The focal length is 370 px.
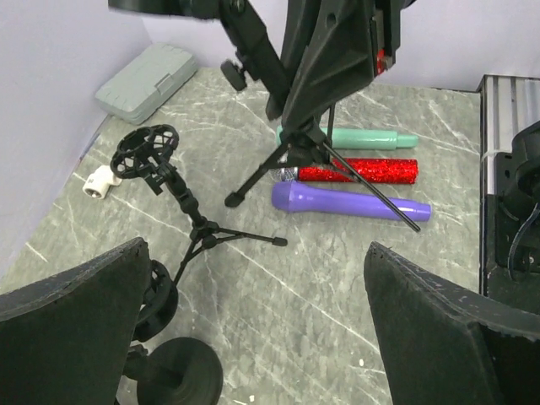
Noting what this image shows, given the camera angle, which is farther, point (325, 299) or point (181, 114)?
point (181, 114)

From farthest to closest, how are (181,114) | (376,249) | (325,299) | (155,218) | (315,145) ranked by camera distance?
1. (181,114)
2. (155,218)
3. (325,299)
4. (315,145)
5. (376,249)

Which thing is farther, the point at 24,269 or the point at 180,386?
the point at 24,269

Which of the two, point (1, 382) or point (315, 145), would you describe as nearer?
point (1, 382)

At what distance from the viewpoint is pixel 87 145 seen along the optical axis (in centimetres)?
72.6

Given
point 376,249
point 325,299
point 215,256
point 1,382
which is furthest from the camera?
point 215,256

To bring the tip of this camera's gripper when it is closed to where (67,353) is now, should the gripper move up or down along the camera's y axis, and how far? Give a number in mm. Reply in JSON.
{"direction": "down", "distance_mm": 19}

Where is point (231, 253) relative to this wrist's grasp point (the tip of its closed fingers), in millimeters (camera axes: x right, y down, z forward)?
(-53, 60, 408)

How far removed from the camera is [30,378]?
0.08 m

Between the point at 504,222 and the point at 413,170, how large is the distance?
0.472 ft

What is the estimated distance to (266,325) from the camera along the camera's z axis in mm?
492

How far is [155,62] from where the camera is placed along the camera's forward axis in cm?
76.4

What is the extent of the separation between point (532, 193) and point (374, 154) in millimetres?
242

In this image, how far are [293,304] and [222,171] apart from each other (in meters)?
0.27

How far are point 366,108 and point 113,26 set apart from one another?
0.53m

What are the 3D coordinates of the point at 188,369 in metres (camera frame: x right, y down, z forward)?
(-0.103, 0.212, 0.457)

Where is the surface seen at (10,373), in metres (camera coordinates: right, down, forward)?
(-0.050, 0.033, 0.070)

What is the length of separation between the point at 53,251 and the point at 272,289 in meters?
0.37

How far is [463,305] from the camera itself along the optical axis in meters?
0.08

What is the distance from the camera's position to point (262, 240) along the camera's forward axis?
0.54m

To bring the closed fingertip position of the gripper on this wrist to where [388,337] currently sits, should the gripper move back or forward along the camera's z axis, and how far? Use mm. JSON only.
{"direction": "back", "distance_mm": 32}

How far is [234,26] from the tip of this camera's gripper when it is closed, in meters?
0.14

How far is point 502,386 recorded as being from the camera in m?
0.06

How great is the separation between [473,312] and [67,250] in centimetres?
64.7

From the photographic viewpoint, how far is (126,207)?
2.065 feet

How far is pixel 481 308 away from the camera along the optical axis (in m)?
0.08

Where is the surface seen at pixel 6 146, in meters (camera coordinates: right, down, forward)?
(-0.420, -0.089, 0.577)
